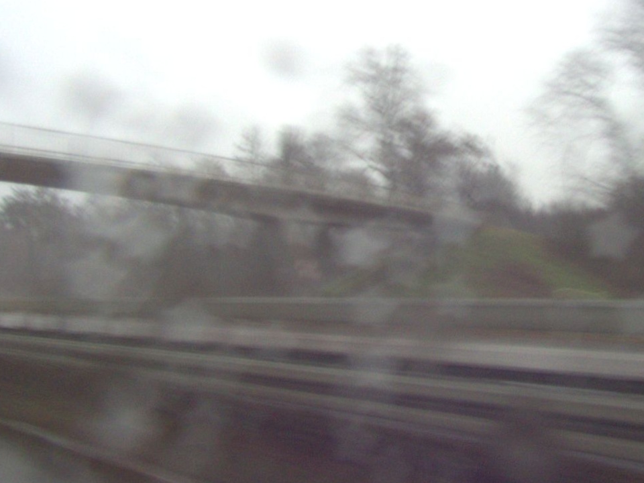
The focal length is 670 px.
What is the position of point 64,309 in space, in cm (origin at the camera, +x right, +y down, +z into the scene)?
(-324, 86, 906)

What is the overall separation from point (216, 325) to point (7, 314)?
5.92 meters

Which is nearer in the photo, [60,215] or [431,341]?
[60,215]

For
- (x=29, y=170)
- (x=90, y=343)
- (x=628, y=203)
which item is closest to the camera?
(x=90, y=343)

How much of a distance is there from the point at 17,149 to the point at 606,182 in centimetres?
3592

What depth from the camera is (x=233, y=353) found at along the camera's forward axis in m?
7.34

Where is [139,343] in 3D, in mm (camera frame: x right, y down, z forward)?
(-2292, 1281, 8894)

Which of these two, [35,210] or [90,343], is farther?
[90,343]

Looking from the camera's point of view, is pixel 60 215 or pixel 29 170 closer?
pixel 60 215

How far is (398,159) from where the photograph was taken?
6448cm

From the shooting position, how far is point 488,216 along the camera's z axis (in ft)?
132

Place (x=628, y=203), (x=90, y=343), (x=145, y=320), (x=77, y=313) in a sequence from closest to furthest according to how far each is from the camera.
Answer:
(x=145, y=320)
(x=77, y=313)
(x=90, y=343)
(x=628, y=203)

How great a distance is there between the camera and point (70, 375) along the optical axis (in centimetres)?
1109

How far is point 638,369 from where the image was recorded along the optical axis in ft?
12.2

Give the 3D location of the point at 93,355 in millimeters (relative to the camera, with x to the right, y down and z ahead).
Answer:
(-2586, 1291, 8072)

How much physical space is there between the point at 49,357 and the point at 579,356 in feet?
23.5

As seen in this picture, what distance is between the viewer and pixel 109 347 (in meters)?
8.10

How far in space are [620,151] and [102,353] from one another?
1786 inches

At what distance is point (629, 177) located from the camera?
45.6 m

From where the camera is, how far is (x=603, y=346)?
3546 millimetres

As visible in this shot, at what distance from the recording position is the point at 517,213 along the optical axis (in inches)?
156

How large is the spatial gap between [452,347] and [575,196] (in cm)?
3736

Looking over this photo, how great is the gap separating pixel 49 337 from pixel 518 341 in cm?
781
